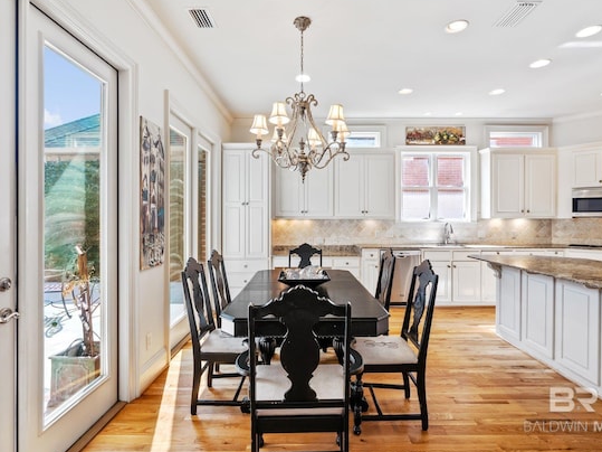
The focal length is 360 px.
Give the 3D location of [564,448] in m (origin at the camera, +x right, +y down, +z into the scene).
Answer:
(1.57, 1.32, 2.14)

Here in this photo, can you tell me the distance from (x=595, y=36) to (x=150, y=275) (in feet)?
14.4

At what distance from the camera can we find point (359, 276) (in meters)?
5.37

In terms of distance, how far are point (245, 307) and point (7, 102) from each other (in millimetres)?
1571

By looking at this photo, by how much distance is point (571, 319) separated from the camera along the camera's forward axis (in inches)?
117

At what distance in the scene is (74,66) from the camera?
213 centimetres

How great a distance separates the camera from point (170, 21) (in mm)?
2958

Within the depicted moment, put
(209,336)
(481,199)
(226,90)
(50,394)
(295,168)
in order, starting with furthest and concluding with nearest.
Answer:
(481,199) > (226,90) > (295,168) > (209,336) > (50,394)

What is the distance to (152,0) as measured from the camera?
266 cm

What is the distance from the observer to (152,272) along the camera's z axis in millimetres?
2936

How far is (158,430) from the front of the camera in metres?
2.31

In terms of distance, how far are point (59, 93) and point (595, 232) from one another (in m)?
6.97

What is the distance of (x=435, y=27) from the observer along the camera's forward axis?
9.92 feet

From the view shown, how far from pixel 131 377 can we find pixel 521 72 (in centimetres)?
484

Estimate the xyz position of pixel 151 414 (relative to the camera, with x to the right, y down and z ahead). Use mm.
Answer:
(-1025, 1288, 2480)

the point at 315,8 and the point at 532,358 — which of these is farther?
the point at 532,358

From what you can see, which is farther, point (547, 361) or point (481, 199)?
point (481, 199)

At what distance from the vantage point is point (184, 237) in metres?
4.12

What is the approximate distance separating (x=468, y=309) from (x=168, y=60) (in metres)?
5.08

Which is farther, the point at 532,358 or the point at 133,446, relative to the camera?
the point at 532,358

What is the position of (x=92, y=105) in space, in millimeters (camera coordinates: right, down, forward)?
(-1346, -775, 2314)

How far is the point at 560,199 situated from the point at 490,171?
1162mm

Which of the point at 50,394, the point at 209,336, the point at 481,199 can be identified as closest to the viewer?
the point at 50,394
